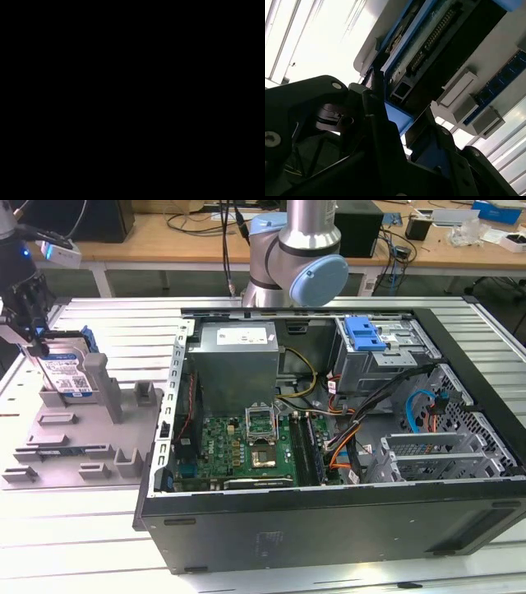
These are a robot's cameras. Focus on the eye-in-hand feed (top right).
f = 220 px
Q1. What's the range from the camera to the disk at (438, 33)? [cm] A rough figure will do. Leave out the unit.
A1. 11

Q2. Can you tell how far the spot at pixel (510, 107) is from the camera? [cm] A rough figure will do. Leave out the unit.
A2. 31

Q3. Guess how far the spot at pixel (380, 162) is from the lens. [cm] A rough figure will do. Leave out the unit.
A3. 7

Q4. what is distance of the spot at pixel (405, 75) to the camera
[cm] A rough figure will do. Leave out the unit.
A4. 12

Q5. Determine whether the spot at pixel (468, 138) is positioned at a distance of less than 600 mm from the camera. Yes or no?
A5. yes

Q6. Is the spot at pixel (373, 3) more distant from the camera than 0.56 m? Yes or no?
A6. no

